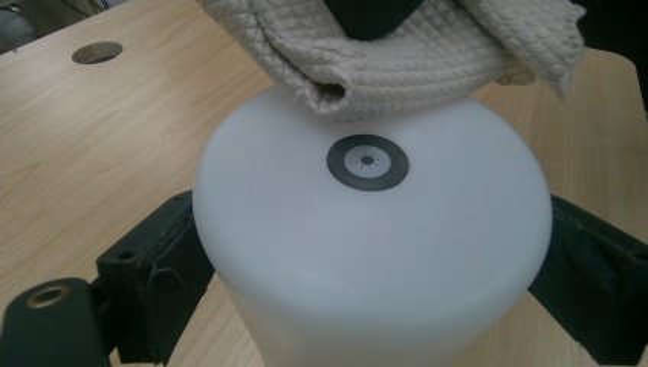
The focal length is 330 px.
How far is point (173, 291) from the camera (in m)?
0.072
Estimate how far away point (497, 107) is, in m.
0.290
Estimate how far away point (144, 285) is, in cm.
6.3
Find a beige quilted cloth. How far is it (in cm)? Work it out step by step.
Position in the image: (466, 43)
Endpoints: (257, 61), (576, 61)
Size in the image = 576 - 257 = 319 px
Physical size ~ 8.1 cm
Distance = focal length * physical size / size in the image = 330 * 8.1 / 319 = 8.4 cm
